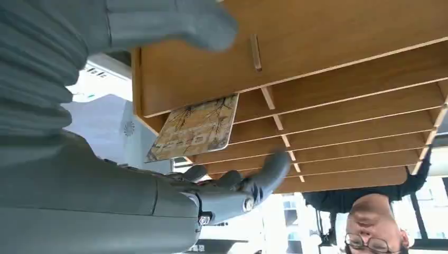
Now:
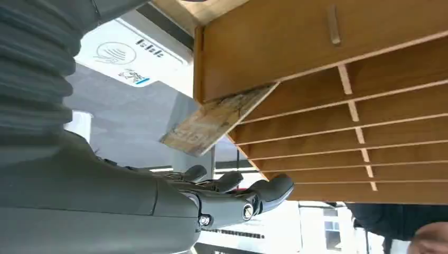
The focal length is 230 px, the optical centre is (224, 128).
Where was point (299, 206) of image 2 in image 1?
hidden
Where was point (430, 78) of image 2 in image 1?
[329, 98]
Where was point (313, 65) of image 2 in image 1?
[239, 87]
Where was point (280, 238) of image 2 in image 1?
[243, 222]
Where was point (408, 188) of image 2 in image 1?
[330, 178]
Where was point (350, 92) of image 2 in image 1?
[273, 108]
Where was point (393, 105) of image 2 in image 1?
[309, 116]
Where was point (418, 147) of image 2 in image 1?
[333, 147]
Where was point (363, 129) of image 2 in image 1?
[287, 136]
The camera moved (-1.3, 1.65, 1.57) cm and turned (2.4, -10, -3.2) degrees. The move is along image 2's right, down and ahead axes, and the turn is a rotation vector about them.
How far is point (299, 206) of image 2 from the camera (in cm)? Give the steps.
In image 1: hidden, so can't triangulate
Estimated depth ~ 416.5 cm
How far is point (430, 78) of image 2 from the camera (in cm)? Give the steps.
In image 1: (329, 98)
Lens distortion: small
Corrected for the turn = (329, 98) rotated by (-2.4, 10, 3.2) degrees = (383, 113)
Shift in x = 383 - 430 = -47 px
Pixels from centre = 383 - 224 = 159 px
Depth = (focal length * move right - pixels from centre * move ahead) / shift = (230 * (-1.3) - 159 * 1.57) / (-47) = (-299 - 249.63) / (-47) = -548.63 / (-47) = 11.7 cm
